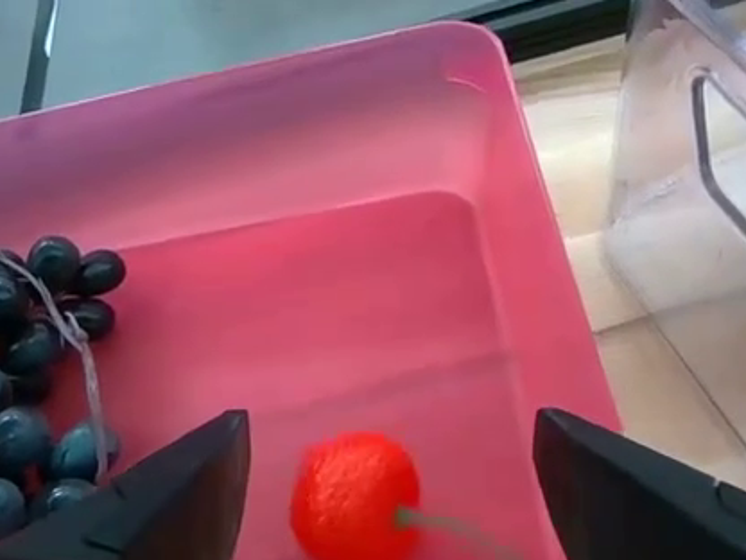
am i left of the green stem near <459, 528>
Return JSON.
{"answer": true}
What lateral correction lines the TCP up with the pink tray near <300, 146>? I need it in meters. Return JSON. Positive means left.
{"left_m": 0.027}
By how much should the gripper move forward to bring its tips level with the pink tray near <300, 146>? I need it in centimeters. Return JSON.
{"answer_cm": 13.4}
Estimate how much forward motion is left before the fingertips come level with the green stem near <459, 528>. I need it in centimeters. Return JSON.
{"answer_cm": 4.7}
